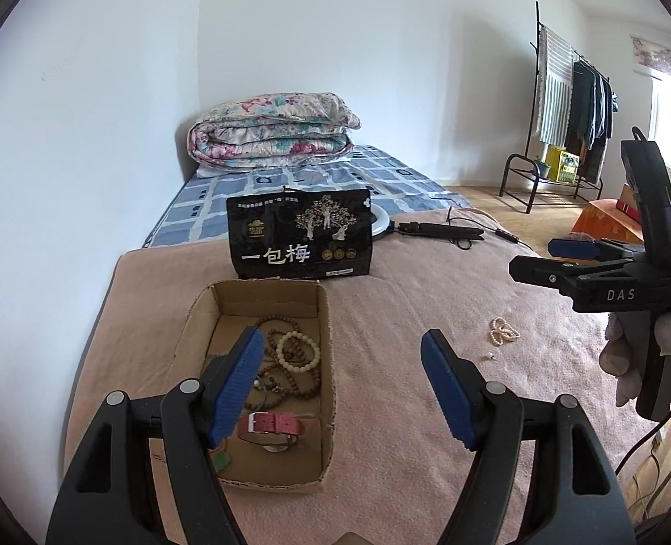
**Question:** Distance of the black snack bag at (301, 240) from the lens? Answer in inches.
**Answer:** 17.5 inches

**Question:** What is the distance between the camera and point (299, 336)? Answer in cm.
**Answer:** 35.1 centimeters

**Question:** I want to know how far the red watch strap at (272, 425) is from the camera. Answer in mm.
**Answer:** 208 millimeters

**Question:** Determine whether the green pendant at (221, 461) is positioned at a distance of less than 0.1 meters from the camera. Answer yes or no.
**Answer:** no

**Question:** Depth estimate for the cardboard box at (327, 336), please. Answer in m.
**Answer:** 0.311 meters

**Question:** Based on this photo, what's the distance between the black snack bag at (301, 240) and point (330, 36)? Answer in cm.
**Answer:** 147.3 centimeters

